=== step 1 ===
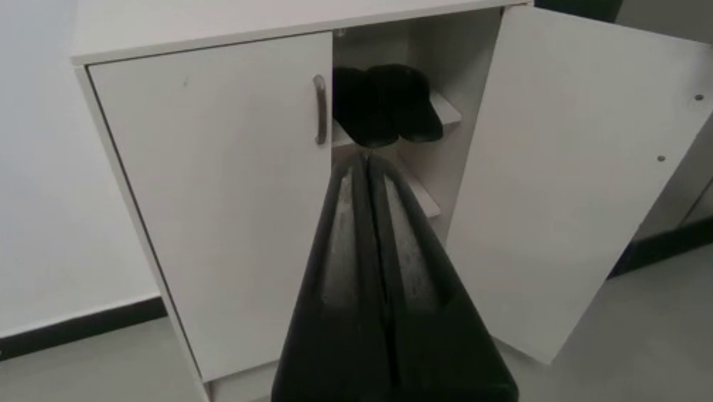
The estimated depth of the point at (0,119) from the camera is 70.2 centimetres.
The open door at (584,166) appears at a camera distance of 67.8 centimetres.
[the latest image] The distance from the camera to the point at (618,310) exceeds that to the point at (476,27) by 58.8 centimetres.
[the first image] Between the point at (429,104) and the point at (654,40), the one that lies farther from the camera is the point at (429,104).
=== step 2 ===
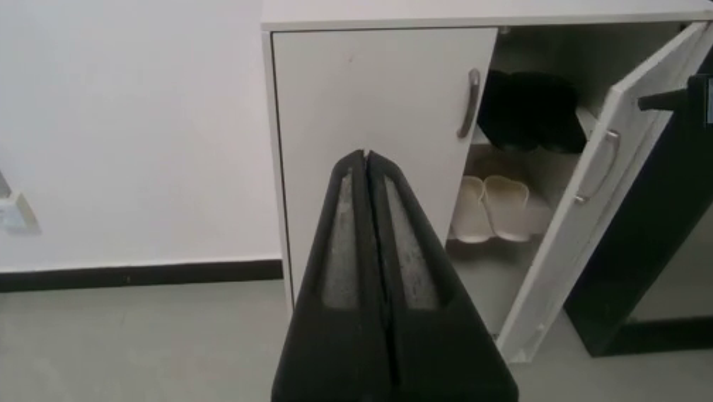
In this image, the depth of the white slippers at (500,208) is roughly 92.9 centimetres.
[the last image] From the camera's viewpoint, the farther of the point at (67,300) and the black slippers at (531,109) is the point at (67,300).
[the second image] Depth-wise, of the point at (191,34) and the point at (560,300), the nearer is the point at (191,34).
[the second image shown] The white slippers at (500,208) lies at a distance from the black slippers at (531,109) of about 22.5 centimetres.
